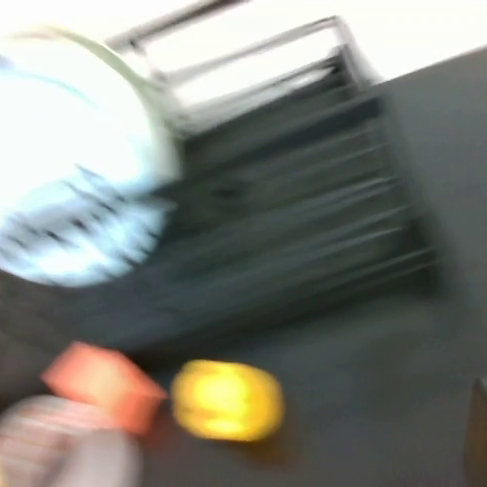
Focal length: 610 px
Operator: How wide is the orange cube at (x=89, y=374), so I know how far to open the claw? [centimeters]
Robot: My estimate is 4.0 cm.
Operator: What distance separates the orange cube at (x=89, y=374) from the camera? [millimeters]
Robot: Somewhere near 437 mm.
